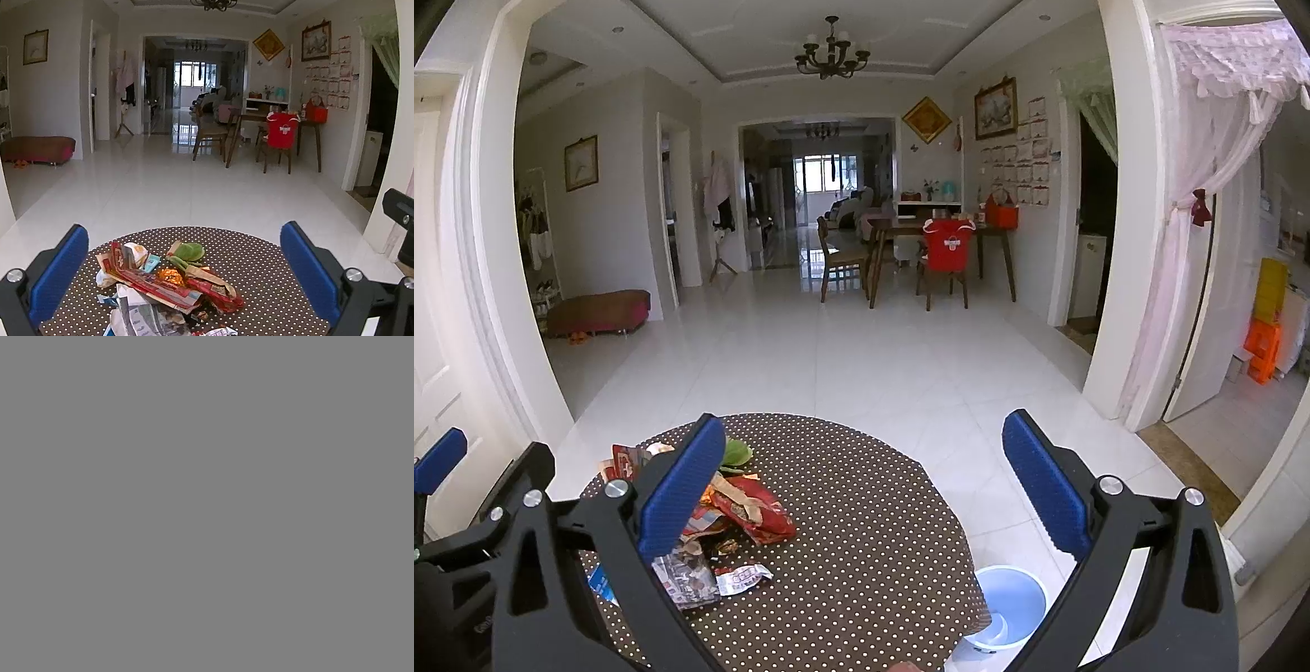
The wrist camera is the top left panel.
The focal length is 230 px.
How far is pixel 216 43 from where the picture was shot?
15.546 ft

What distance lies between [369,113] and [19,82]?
5017 millimetres

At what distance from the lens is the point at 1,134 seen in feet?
8.303

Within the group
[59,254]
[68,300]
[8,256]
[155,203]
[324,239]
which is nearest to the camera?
[59,254]

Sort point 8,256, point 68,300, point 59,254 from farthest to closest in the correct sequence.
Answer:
point 8,256, point 68,300, point 59,254

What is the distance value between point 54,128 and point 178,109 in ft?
9.674

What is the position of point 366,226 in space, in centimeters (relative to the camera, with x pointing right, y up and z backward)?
(163.4, -60.6, -194.5)

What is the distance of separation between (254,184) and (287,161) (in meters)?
1.245

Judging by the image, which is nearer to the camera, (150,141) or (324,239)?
(324,239)

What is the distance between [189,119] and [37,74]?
3.363m

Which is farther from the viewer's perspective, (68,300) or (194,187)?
(194,187)

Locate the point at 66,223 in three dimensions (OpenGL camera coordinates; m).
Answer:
(-1.146, -0.477, -1.651)

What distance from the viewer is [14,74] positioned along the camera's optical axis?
2497mm

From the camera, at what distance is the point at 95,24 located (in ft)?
9.660

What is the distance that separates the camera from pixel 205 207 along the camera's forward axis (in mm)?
2221

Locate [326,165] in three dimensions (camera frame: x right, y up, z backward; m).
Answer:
(1.822, 0.021, -3.243)

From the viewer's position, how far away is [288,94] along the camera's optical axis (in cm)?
452.0

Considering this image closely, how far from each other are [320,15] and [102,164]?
4193 mm

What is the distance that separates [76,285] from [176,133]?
4604 millimetres

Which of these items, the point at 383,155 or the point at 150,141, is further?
the point at 150,141

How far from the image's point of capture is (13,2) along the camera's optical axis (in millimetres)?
2054

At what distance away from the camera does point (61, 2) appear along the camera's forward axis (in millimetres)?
2340

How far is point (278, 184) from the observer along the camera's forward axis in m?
2.870
